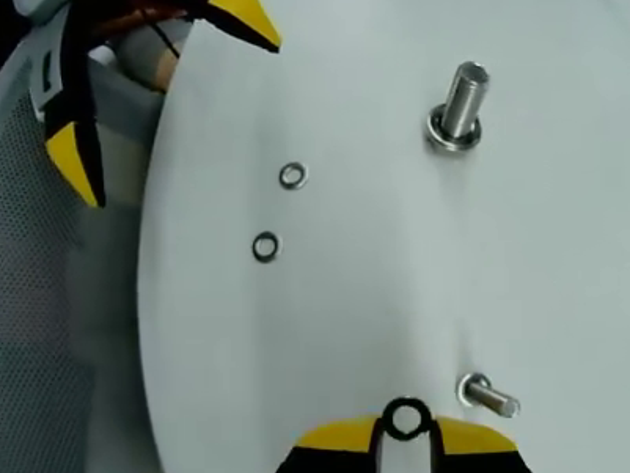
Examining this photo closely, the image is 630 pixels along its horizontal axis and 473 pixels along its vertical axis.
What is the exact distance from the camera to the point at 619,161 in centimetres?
17.9

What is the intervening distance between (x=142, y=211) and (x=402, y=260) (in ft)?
0.694

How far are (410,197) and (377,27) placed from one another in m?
0.174

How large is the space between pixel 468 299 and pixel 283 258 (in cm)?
11.2

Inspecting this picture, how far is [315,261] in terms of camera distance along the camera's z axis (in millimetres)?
196

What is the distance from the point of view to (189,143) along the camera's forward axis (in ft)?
0.805

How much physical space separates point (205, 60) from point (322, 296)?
25.1cm

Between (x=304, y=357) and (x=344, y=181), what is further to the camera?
(x=344, y=181)

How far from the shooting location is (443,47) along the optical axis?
0.771 feet

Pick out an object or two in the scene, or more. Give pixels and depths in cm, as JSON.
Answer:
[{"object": "small bolt", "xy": [489, 396], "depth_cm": 12.4}]

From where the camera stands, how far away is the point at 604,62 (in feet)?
0.693

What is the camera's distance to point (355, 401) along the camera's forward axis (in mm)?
168

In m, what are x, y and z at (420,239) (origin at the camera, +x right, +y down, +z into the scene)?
(0.061, 0.001, 0.189)

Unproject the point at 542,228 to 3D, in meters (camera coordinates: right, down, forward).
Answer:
(0.143, -0.008, 0.176)

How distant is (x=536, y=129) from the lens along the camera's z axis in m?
0.198

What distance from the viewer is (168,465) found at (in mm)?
175

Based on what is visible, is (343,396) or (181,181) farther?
(181,181)

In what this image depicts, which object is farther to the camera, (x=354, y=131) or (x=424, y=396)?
(x=354, y=131)
